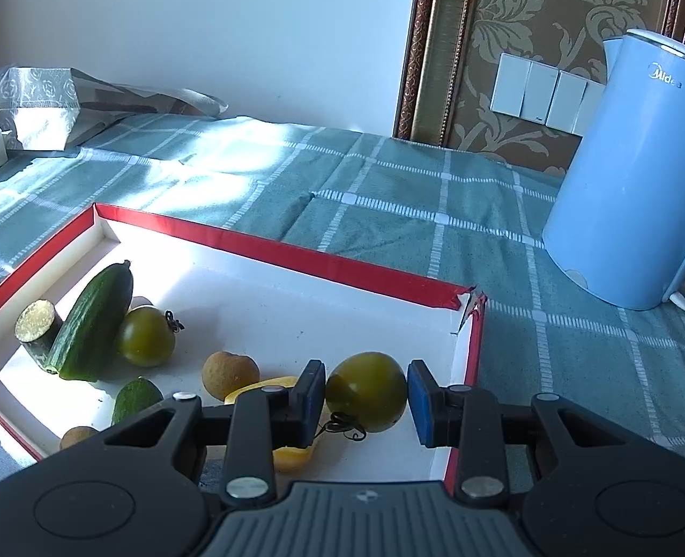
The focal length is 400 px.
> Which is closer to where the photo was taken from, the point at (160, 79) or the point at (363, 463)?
The point at (363, 463)
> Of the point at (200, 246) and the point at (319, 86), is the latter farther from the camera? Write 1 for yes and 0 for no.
1
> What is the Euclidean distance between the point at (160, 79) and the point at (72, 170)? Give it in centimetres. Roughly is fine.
~33 cm
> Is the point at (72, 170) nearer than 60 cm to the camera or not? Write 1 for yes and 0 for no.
1
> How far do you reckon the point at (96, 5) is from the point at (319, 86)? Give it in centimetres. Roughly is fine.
~55 cm
